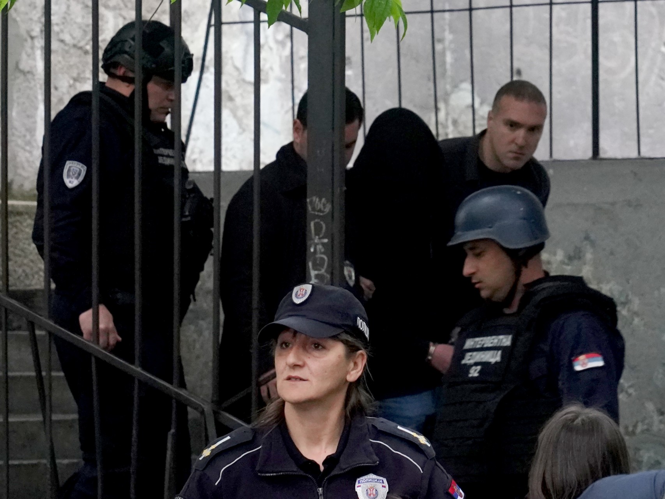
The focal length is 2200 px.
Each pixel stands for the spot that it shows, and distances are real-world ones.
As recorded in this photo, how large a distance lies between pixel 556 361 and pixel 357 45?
765 cm

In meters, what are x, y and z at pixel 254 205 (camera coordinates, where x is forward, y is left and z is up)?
(6.91, 0.24, 0.14)

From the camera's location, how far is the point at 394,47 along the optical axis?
1371 centimetres

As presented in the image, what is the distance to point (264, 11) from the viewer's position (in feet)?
22.2

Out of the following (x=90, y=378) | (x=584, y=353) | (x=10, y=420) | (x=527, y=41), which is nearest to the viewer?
(x=584, y=353)

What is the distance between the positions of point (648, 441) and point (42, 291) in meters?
3.59

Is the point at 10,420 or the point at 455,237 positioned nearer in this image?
the point at 455,237

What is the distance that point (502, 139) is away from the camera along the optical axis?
904cm

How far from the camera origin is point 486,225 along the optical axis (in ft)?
23.4

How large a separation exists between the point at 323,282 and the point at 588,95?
5811mm

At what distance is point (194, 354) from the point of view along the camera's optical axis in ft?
38.2

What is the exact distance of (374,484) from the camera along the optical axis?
500cm

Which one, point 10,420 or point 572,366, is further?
point 10,420

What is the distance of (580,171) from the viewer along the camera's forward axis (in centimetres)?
1145

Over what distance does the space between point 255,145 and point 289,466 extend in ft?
6.89

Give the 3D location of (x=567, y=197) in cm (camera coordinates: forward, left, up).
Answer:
(1138, -122, 27)

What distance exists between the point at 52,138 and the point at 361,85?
597cm

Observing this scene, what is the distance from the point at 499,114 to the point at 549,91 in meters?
3.75

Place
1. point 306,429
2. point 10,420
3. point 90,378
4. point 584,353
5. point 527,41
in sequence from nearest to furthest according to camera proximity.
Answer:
point 306,429 → point 584,353 → point 90,378 → point 10,420 → point 527,41

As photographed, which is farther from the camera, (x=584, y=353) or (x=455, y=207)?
(x=455, y=207)

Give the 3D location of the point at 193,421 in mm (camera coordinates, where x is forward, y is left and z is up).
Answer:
(11370, 720, -889)

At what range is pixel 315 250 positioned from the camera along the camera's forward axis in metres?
7.04

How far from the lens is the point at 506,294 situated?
22.9ft
